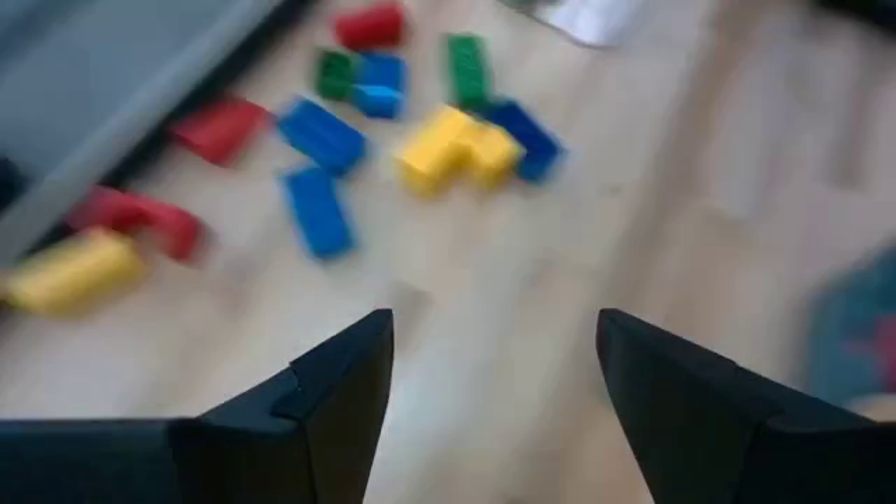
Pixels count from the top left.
If this photo were rotated a quarter turn anticlockwise, which part would the red wedge-like block at column 219, row 128 end up in, bottom or top?
A: bottom
B: top
A
In standard image coordinates, is the x value of the yellow oblong block at column 73, row 275 less than half the image width?
A: yes
B: no
A
A curtain drawn across the picture starting from the left side would cover which first, the yellow oblong block at column 73, row 275 or the red wedge-like block at column 219, row 128?
A: the red wedge-like block
B: the yellow oblong block
B
